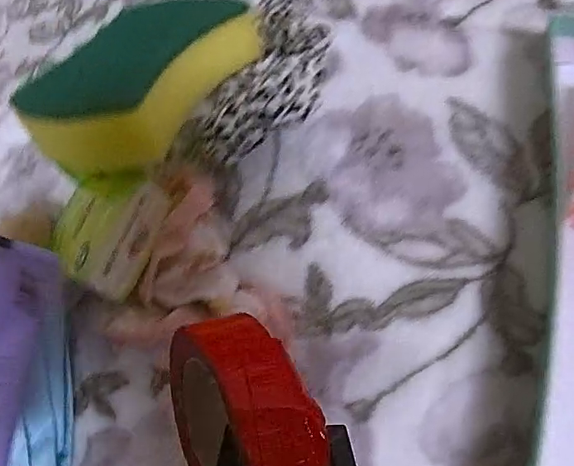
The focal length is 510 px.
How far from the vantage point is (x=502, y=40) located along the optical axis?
218mm

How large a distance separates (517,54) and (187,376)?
0.202 m

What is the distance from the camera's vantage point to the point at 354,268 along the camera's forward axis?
7.36 inches

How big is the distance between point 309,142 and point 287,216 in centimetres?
3.7

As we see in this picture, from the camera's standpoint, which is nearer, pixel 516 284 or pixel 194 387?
pixel 194 387

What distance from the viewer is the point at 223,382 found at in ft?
0.320

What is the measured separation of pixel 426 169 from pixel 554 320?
0.079m

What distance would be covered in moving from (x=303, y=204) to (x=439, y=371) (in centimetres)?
8.5

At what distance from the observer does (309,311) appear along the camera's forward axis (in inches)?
7.23

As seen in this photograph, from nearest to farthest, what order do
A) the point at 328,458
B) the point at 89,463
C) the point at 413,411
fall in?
the point at 328,458 < the point at 413,411 < the point at 89,463

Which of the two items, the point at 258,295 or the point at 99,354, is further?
the point at 99,354

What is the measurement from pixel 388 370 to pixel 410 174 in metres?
0.079

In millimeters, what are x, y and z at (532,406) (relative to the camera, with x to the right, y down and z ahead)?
(82, 55, 146)

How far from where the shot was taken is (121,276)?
0.593 ft

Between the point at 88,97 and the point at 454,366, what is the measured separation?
151 mm

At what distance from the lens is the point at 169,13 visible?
18.9 cm

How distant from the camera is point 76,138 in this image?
0.164 metres

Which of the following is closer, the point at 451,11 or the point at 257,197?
the point at 257,197

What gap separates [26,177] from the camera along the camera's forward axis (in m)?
0.268

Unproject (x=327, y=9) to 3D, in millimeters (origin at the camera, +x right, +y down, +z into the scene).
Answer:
(22, -123, 258)

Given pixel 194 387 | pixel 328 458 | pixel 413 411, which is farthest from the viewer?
pixel 413 411

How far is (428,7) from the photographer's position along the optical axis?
0.787 ft

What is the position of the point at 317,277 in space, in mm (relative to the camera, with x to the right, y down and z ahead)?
(11, 16, 189)
